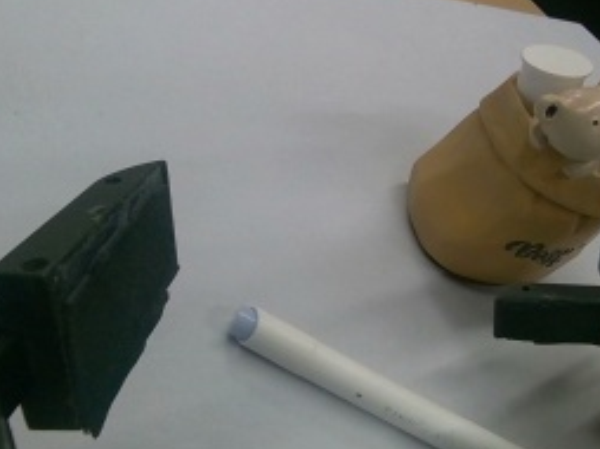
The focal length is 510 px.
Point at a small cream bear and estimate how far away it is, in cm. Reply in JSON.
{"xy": [579, 126], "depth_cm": 17.0}
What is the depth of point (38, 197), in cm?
17.2
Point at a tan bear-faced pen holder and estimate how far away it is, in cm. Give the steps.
Pixel: (506, 218)
Opposite edges: (461, 123), (581, 244)
Size in pixels = sqrt((581 - 461)^2 + (244 - 123)^2) = 170 px
True size: about 7.1 cm
Distance = focal length * true size / size in pixels = 510 * 7.1 / 170 = 21.3 cm
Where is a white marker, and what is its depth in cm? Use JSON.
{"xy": [261, 332], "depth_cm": 16.4}
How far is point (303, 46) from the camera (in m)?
0.31
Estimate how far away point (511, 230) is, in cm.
20.7
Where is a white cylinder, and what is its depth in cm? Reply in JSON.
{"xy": [556, 67], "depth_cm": 19.1}
